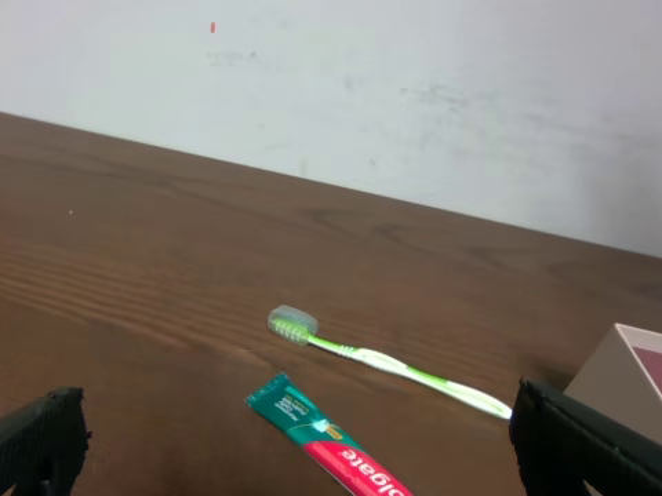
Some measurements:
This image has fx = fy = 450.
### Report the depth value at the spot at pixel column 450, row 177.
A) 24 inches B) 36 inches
A) 24 inches

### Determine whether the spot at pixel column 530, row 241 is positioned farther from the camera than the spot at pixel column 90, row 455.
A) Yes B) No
A) Yes

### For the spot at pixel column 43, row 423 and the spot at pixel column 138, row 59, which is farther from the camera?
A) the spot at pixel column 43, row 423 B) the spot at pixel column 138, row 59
B) the spot at pixel column 138, row 59

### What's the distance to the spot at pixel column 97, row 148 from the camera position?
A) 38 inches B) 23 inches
B) 23 inches

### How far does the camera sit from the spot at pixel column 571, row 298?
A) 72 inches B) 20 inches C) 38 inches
B) 20 inches

